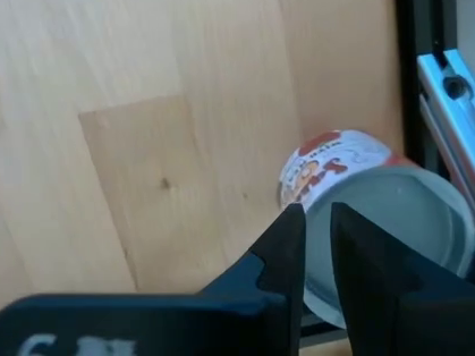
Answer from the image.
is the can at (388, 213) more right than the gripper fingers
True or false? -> True
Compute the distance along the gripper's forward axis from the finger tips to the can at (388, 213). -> About 1.9 centimeters
